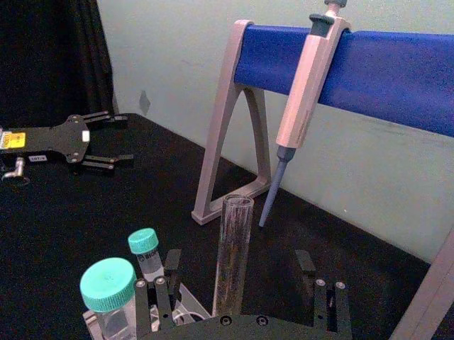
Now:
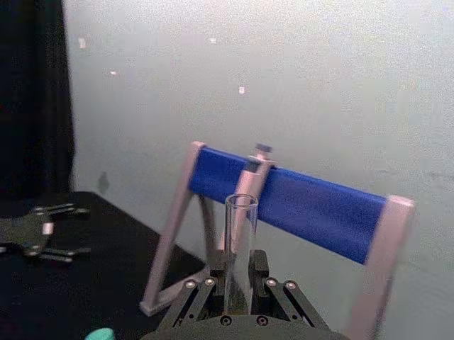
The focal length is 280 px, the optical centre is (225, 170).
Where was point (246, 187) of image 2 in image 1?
[309, 60]
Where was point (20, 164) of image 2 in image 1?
[62, 89]
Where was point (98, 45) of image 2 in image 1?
out of view
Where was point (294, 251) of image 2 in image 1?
[364, 153]
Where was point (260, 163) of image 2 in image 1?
[331, 22]
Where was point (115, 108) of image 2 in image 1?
[145, 12]
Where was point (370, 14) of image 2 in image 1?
out of view
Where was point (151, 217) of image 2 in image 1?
[196, 132]
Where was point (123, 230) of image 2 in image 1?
[169, 147]
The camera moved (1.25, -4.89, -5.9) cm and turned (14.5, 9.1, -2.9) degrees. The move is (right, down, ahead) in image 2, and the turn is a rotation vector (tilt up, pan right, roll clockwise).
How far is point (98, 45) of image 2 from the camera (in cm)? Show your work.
In image 1: out of view, so can't triangulate
Estimated depth ≈ 77.7 cm
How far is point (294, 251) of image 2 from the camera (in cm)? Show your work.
In image 1: (364, 153)
Lens distortion: small
With the camera's turn undone = (364, 153) rotated by (-14.5, -9.1, 2.9) degrees = (313, 229)
Disparity in y = 229 − 251 = -22 px
Pixels from centre = 229 − 170 = 59 px
Depth = (focal length × move down − pixels from centre × move ahead) / disparity = (280 × (-4.89) − 59 × (-5.9)) / (-22) = (-1369.2 − (-348.1)) / (-22) = -1021.1 / (-22) = 46.4 cm
